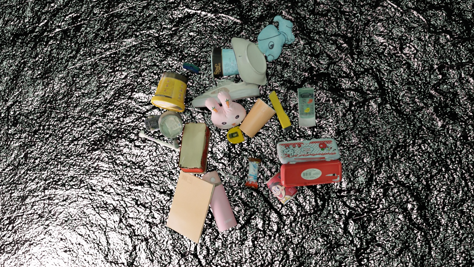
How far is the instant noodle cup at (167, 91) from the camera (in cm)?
120.5
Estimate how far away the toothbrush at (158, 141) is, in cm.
123.9
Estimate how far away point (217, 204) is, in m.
1.129
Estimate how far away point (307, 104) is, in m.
1.151
